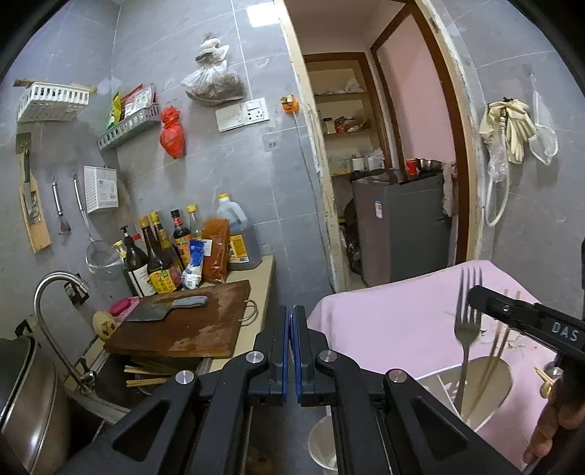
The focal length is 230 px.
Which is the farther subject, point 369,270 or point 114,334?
point 369,270

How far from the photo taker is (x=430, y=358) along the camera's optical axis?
0.278 meters

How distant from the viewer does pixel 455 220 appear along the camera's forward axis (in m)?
1.094

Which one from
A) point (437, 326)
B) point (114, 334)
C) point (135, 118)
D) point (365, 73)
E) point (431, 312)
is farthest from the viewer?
point (365, 73)

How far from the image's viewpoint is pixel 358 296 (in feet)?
1.509

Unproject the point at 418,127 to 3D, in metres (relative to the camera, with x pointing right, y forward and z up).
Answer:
(0.935, 1.236, 0.919)

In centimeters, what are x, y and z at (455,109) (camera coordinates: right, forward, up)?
(74.8, 64.0, 65.6)

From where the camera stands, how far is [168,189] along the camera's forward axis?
717mm

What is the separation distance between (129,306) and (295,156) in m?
0.742

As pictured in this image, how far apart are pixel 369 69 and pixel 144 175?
2.023 meters

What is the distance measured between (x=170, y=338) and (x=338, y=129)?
2.032 meters

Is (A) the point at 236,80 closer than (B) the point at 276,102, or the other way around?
(A) the point at 236,80

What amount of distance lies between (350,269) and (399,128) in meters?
1.331

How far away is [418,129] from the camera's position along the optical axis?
1241mm

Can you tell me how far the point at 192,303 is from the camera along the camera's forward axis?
0.504m

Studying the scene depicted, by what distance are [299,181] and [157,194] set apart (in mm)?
530

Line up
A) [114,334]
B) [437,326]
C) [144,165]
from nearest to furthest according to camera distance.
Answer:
1. [437,326]
2. [114,334]
3. [144,165]

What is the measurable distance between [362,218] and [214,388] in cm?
154.8

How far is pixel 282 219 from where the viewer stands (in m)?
0.769

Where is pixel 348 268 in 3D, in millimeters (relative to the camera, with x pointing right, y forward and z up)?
(506, 1863, -117)

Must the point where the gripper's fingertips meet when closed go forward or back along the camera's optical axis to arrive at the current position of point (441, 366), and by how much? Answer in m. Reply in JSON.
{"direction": "forward", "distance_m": 0.127}

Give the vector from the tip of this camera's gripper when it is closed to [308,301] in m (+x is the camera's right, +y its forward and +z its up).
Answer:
(0.080, 0.758, -0.152)

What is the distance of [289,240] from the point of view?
796 mm

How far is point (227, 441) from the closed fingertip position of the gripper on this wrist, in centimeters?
9.3

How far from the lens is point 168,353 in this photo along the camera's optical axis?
37.2 centimetres

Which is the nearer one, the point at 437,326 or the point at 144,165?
the point at 437,326

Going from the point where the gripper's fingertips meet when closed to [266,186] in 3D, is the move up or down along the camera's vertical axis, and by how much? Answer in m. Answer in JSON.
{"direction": "up", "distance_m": 0.263}
